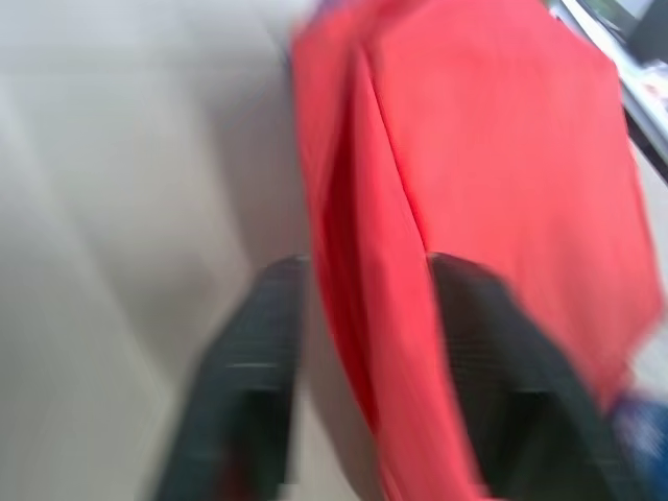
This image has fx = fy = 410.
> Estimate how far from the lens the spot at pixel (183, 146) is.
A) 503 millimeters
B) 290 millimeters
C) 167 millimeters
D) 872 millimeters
C
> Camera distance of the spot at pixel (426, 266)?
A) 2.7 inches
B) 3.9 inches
B
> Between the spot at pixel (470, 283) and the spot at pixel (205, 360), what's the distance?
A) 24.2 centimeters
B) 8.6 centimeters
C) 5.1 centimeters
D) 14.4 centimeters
C
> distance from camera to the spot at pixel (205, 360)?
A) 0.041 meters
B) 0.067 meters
B
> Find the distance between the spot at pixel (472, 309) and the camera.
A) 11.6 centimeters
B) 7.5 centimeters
B
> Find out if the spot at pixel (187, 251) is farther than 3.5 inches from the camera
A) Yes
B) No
A
